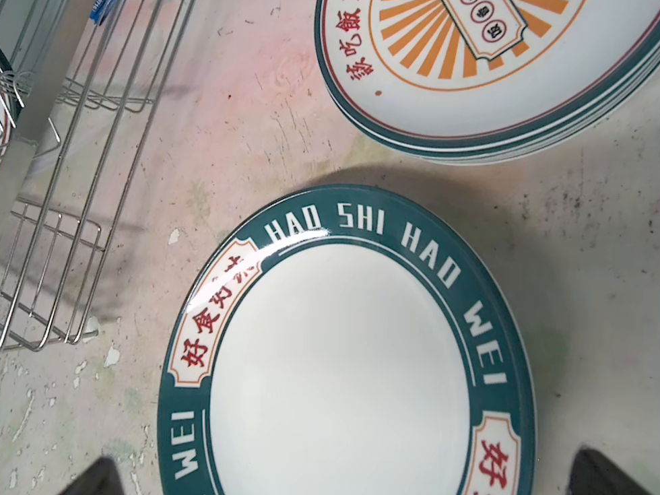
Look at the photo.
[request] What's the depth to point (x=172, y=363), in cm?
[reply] 27.1 cm
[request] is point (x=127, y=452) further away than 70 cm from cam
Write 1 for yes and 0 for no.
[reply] 0
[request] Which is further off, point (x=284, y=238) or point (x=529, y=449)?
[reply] Point (x=284, y=238)
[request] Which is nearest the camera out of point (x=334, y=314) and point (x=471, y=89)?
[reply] Point (x=471, y=89)
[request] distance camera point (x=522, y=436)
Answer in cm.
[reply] 17.3 cm
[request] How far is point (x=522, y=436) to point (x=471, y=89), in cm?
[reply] 14.1 cm
